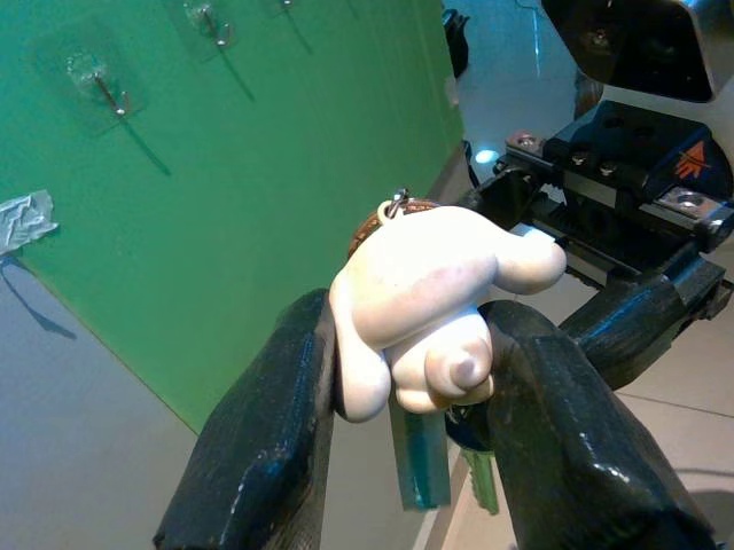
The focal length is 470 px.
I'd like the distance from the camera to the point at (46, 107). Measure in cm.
about 26.7 cm

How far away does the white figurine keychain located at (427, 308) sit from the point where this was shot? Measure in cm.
about 8.4 cm

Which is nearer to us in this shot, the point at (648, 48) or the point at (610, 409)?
the point at (610, 409)

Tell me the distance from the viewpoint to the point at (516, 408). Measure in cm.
about 7.7 cm

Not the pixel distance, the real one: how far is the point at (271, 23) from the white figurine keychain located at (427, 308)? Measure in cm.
about 40.3 cm

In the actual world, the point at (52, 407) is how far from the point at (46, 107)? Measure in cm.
about 18.1 cm

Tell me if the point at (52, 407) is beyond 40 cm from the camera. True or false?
false

